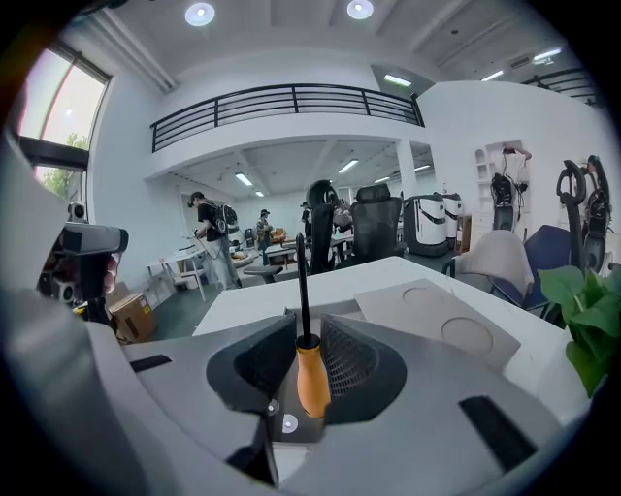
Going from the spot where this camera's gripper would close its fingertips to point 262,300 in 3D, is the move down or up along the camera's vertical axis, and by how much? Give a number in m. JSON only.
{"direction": "down", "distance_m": 0.109}

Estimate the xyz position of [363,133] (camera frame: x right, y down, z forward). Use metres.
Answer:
(0.995, -2.131, 2.295)

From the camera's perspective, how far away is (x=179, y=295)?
2297 millimetres

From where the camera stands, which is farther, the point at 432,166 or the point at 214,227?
the point at 432,166

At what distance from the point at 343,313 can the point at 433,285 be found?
0.206 m

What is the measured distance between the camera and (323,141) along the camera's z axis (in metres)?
2.915

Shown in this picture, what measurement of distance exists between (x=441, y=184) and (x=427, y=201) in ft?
3.939

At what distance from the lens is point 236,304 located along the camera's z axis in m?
0.380

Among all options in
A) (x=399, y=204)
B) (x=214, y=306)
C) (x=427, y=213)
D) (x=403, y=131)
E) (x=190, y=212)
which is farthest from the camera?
(x=190, y=212)

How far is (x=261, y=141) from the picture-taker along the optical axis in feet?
6.977

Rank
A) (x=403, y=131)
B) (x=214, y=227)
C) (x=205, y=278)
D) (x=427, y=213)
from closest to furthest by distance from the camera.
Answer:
1. (x=214, y=227)
2. (x=427, y=213)
3. (x=403, y=131)
4. (x=205, y=278)

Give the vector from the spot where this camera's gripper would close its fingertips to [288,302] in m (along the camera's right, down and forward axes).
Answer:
(-0.053, 0.103, 0.270)

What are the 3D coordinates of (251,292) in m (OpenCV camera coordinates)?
(-0.195, 0.155, 0.450)

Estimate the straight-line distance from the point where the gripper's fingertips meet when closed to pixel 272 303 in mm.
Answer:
308

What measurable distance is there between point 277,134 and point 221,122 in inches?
46.81

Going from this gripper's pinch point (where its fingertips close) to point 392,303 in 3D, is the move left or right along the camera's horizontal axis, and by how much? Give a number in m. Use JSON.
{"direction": "right", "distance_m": 0.159}

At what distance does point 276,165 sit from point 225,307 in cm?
444.0

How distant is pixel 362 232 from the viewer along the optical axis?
1457 mm

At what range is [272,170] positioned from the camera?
4.235 meters

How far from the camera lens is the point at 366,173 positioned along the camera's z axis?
5147mm

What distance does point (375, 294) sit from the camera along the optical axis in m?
0.282

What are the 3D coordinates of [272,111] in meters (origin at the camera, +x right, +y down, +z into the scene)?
(-0.726, -2.499, 2.127)

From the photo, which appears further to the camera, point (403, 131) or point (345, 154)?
point (345, 154)

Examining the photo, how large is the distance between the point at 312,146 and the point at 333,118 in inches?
40.12

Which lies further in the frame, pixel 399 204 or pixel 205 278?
pixel 205 278

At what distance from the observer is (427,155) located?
137.23 inches

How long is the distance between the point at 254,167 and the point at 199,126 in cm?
187.3
